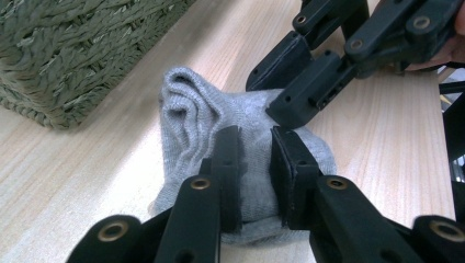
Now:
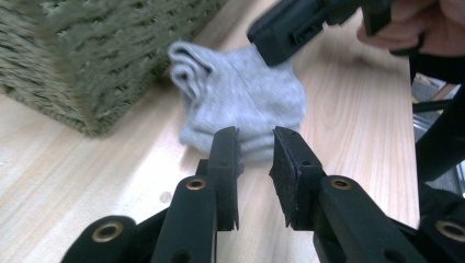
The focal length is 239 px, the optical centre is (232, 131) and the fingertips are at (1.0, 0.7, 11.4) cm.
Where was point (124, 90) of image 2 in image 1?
[100, 71]
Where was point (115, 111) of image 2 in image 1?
[89, 97]
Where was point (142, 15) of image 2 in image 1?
out of view
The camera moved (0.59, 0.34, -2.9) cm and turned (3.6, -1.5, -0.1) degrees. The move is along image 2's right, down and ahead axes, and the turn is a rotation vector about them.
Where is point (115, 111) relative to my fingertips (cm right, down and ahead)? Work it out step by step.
Match in image 1: (89, 97)
Lens distortion: small
With the camera's turn undone = (89, 97) rotated by (-3.6, 1.5, 0.1) degrees = (98, 112)
Parallax in x = 98 - 115 = -17 px
Pixels from centre = 98 - 232 = -134 px
Depth = (focal length * move right - pixels from centre * move ahead) / parallax = (239 * 0.59 - (-134) * (-2.9)) / (-17) = (141.01 - 388.6) / (-17) = -247.59 / (-17) = 14.6 cm
Right of the camera = (x - centre x) * depth / focal length = (115 - 232) * 14.6 / 239 = -7.1 cm
Down from the camera = (y - centre y) * depth / focal length = (111 - 131) * 14.6 / 239 = -1.2 cm
From the fingertips = (right, down, depth) - fingertips = (-7.1, -1.2, 14.6) - (1.0, 0.7, 11.4) = (-8.1, -1.9, 3.2) cm
Is that point where the fingertips would close? no
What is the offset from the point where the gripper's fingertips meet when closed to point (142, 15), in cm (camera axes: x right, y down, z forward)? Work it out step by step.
Match in image 1: out of view, so can't triangulate
Estimated depth ~ 12.8 cm
Right of the camera = (x - centre x) * depth / focal length = (142 - 232) * 12.8 / 239 = -4.8 cm
Down from the camera = (y - centre y) * depth / focal length = (15 - 131) * 12.8 / 239 = -6.2 cm
From the fingertips = (right, down, depth) - fingertips = (-4.8, -6.2, 12.8) - (1.0, 0.7, 11.4) = (-5.8, -6.9, 1.4) cm
Is that point where the fingertips would close? no
